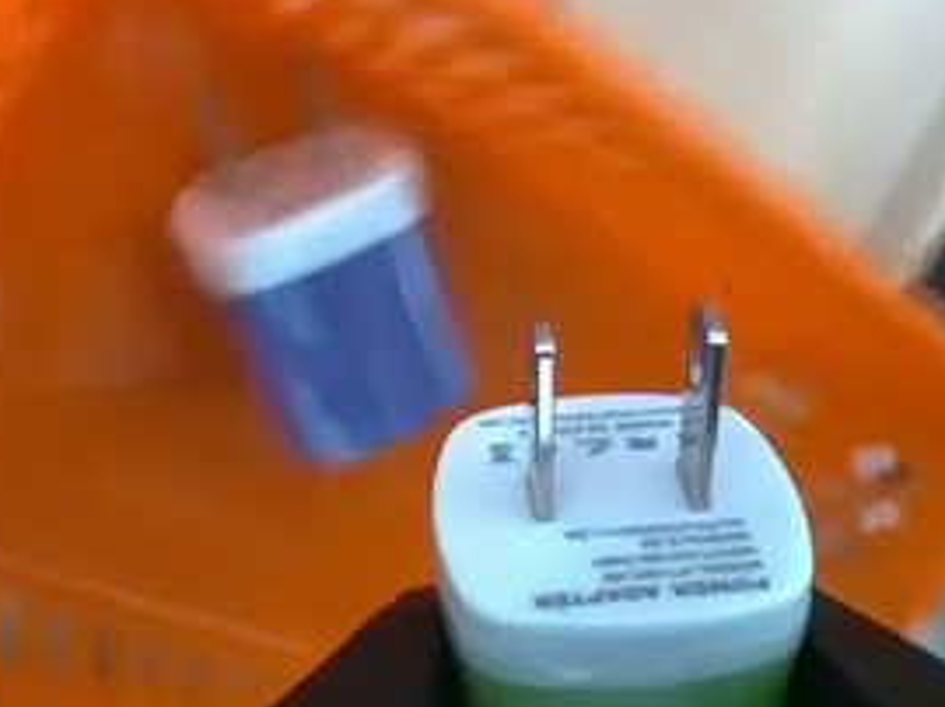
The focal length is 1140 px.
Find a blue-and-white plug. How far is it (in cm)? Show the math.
Pixel: (323, 299)
Edges: (273, 148), (402, 440)
Size in pixels = √((402 − 273)² + (440 − 148)²) = 319 px
Real size ≈ 3.9 cm
Distance = focal length × real size ÷ size in pixels = 1140 × 3.9 ÷ 319 = 13.9 cm
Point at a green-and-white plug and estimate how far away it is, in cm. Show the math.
Pixel: (621, 642)
Edges: (450, 638), (813, 579)
Size in pixels = √((813 − 450)² + (638 − 579)²) = 368 px
Real size ≈ 2.7 cm
Distance = focal length × real size ÷ size in pixels = 1140 × 2.7 ÷ 368 = 8.4 cm
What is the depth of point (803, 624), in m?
0.092
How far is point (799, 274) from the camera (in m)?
0.144
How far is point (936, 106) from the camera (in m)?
0.206
